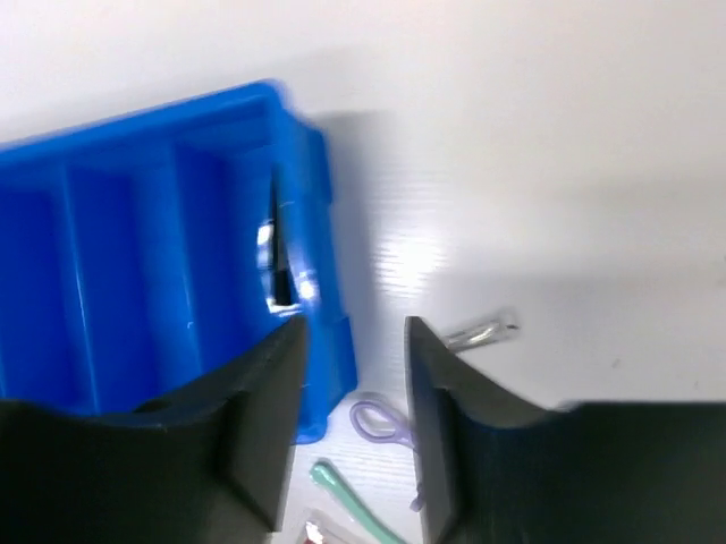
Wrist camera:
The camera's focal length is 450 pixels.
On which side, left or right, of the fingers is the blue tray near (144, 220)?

My answer: left.

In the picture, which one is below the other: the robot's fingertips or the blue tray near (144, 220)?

In the picture, the robot's fingertips are below the blue tray near (144, 220).

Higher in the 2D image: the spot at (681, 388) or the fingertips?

In the 2D image, the fingertips appear higher than the spot at (681, 388).

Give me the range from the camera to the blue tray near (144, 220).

The camera is 351 mm from the blue tray near (144, 220).

